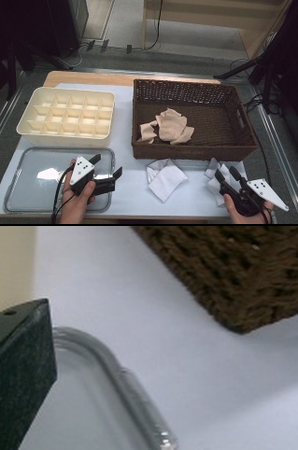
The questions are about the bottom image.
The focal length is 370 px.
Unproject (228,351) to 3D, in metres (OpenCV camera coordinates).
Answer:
(0.041, 0.007, 0.186)

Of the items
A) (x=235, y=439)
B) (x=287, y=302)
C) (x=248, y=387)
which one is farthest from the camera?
(x=287, y=302)

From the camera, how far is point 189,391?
16.5 centimetres

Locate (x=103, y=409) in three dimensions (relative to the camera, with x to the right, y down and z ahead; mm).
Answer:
(-18, 28, 151)

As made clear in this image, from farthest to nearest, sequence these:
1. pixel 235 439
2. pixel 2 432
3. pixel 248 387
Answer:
1. pixel 248 387
2. pixel 235 439
3. pixel 2 432

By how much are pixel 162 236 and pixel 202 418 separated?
0.12 meters

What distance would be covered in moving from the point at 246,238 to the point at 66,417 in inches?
4.40

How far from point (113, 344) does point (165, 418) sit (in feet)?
0.15

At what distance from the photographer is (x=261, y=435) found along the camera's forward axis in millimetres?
155

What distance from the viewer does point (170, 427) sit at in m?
0.15

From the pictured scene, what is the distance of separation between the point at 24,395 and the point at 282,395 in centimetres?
12.6

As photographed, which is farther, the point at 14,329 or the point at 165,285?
the point at 165,285

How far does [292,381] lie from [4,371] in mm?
144

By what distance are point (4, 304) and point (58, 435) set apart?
5.9 cm

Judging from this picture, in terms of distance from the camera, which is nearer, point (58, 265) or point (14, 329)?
point (14, 329)

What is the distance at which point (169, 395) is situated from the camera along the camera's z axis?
162 millimetres

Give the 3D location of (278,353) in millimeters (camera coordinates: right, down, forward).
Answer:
(69, 8, 191)

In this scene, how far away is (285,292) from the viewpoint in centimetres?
19.1

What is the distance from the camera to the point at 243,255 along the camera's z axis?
0.17m

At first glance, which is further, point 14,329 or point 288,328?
point 288,328

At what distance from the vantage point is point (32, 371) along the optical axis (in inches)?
3.63

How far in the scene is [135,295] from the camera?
0.670 ft

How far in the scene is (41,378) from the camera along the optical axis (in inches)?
3.84
